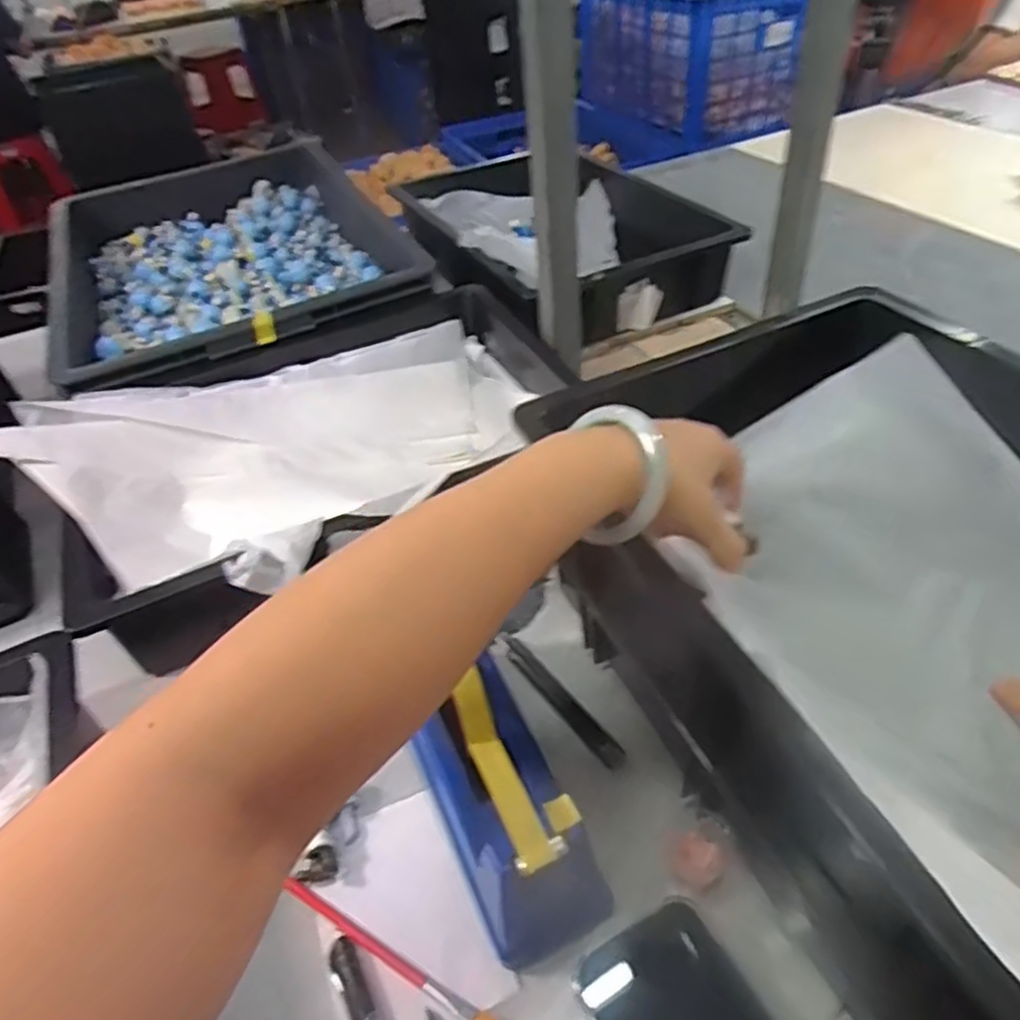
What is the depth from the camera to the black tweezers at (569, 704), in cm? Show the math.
Opposite edges: (503, 640), (621, 765)
Physical span parallel to the image plane ≈ 12.3 cm
Apparent span = sqrt((621 - 503)^2 + (765 - 640)^2) = 172 px
Focal length ≈ 710 px
Distance from the camera = focal length * physical span / apparent span = 710 * 12.3 / 172 = 50.8 cm
